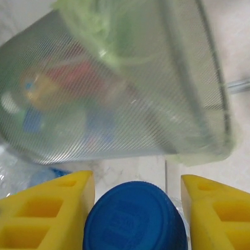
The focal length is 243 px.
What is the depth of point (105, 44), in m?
0.206
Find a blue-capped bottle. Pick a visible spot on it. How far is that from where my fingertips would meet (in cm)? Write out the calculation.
Where the fingertips would meet: pixel (137, 185), depth: about 9.5 cm
Blue-capped bottle: pixel (135, 222), depth: about 7.5 cm
Forward = object depth - fingertip depth = 7.5 - 9.5 = -2.0 cm
Right of the fingertips: about -0.1 cm
Down from the fingertips: about 0.5 cm
Straight-line distance = sqrt(forward^2 + right^2 + down^2) = sqrt((-2.0)^2 + (-0.1)^2 + 0.5^2) = 2.1 cm
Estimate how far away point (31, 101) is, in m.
0.276
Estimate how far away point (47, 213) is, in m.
0.073
